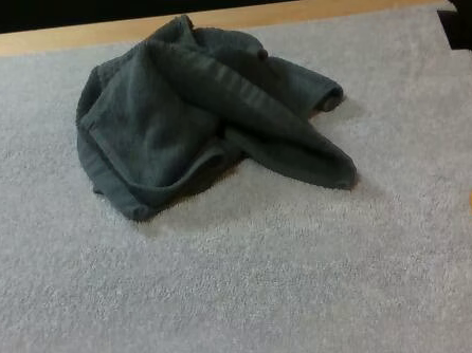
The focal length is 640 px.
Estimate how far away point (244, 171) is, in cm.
51.2
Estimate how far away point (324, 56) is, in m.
0.614
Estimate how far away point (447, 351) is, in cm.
37.5
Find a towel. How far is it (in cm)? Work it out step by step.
Position in the image: (194, 110)
Opposite edges: (76, 131), (342, 90)
Size in the image = √((342 − 76)² + (131 − 90)²) = 269 px
Real size ≈ 22.9 cm
Distance from the camera = focal length × real size / size in the image = 640 × 22.9 / 269 = 54.5 cm
